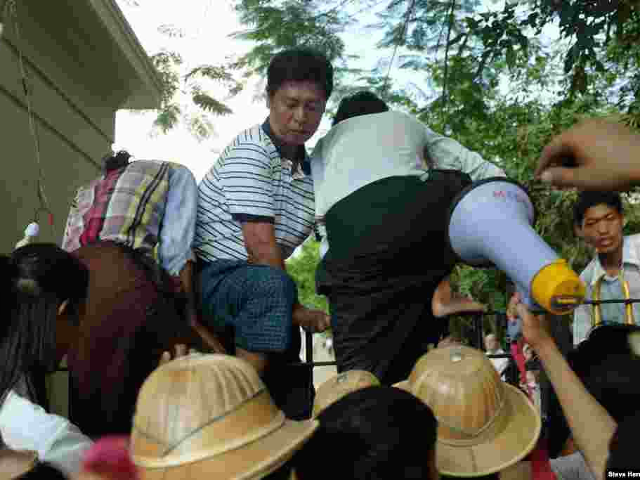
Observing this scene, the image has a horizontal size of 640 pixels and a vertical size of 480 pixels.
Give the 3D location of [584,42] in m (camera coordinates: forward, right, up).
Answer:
(3.57, 1.39, 1.04)

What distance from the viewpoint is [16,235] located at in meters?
4.41

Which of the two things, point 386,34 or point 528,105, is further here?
point 528,105

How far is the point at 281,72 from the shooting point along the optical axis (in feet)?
8.87

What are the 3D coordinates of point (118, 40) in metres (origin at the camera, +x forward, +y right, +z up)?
(5.56, -1.66, 1.65)

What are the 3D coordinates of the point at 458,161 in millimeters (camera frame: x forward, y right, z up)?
(2614, 535, 301)

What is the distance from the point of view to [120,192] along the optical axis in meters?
2.44

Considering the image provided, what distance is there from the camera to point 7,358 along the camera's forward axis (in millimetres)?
1868

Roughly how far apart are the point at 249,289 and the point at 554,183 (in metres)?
1.46

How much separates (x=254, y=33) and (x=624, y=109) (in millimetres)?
5756

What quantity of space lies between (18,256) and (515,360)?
1.77 m

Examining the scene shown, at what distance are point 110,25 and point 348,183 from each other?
3.66 meters

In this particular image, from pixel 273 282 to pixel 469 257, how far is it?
69cm

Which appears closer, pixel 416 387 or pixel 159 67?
pixel 416 387

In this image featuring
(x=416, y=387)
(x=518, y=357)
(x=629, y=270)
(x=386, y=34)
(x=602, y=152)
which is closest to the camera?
(x=602, y=152)

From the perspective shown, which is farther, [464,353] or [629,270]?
[629,270]

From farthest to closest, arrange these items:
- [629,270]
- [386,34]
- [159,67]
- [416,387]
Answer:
[159,67], [386,34], [629,270], [416,387]

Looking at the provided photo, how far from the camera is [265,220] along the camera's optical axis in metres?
2.53

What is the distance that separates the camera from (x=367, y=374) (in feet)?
6.81

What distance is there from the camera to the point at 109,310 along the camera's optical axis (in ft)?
6.95

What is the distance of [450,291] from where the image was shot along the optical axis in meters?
2.47

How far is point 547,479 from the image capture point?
1.84 meters

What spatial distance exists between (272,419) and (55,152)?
14.7 ft
